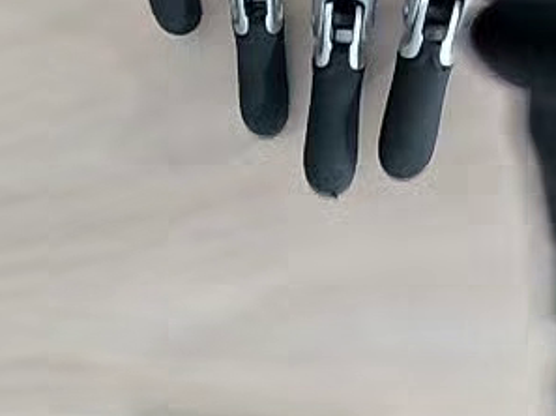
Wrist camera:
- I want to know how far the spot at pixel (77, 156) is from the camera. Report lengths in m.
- 0.266 meters
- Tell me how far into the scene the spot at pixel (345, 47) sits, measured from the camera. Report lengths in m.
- 0.170 meters
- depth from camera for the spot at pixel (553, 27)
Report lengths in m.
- 0.054 meters
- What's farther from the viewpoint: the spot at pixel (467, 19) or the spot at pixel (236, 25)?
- The spot at pixel (236, 25)
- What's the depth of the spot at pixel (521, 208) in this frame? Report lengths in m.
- 0.181 meters
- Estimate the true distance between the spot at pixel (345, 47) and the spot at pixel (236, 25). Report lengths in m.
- 0.032 meters
